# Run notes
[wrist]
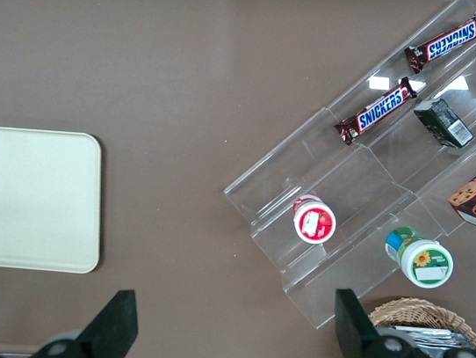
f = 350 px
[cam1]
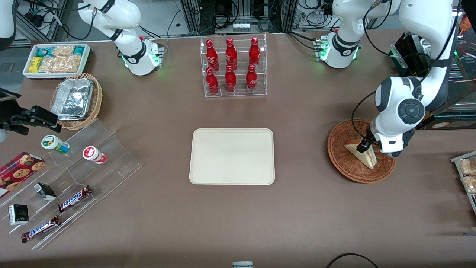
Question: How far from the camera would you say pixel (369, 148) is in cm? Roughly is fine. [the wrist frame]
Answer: I'd estimate 56 centimeters.

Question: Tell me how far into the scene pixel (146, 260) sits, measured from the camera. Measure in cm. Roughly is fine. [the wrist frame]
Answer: 64 centimeters.

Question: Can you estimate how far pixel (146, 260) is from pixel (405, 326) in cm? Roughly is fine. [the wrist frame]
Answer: Roughly 46 centimeters.

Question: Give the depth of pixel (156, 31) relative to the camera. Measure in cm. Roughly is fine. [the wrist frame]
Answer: The depth is 59 centimeters.

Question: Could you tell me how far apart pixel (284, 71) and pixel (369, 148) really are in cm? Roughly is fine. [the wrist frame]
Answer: 19 centimeters

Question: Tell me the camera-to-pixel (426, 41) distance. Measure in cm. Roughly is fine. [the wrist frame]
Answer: Pixel (426, 41) sits about 54 centimeters away.

